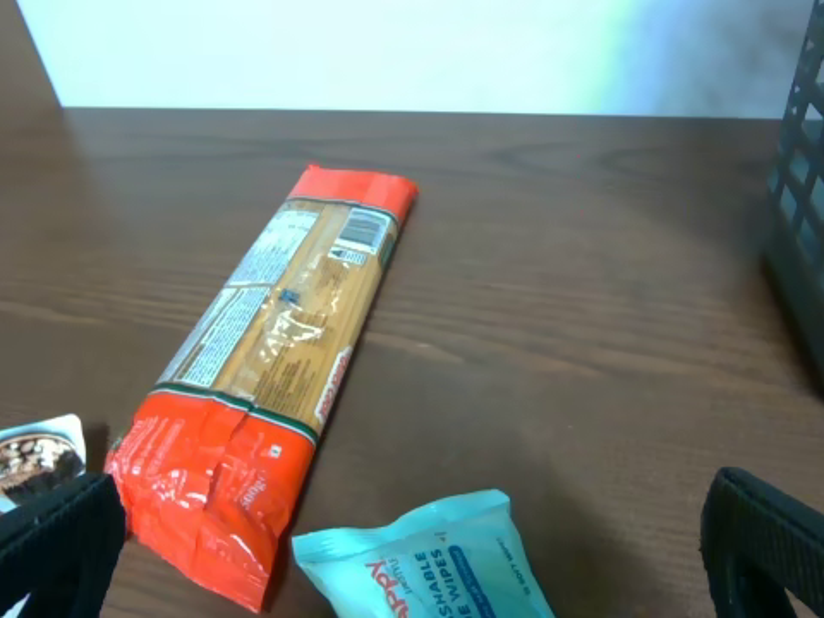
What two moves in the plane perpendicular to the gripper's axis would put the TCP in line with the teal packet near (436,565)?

right by 0.018 m, down by 0.082 m

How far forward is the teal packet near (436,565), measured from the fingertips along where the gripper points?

0.055 m

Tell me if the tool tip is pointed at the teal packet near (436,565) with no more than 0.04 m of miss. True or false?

false

